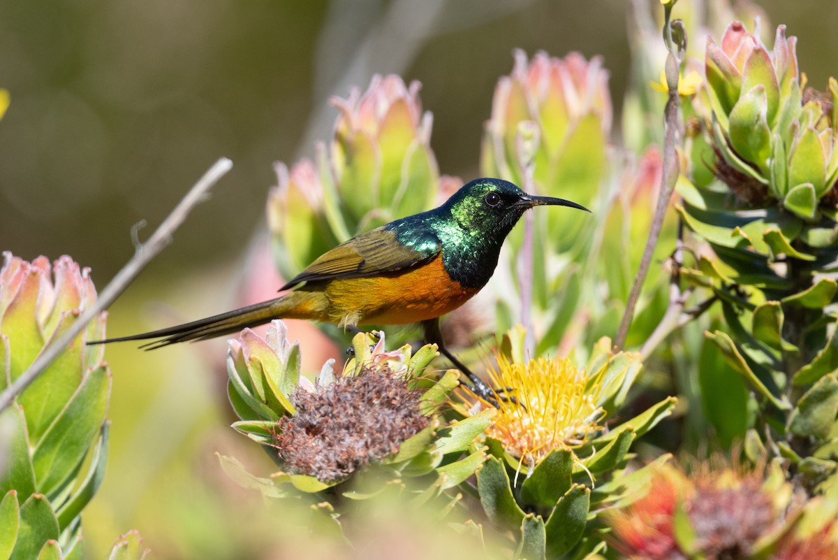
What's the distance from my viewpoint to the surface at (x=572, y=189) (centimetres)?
45 centimetres

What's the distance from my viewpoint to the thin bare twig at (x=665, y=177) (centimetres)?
36 centimetres

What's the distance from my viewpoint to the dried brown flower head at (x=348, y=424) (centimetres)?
31 centimetres

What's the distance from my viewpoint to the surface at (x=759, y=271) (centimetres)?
38 centimetres

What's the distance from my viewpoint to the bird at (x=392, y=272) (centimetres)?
45 centimetres

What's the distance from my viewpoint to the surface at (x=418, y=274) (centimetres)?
44 centimetres

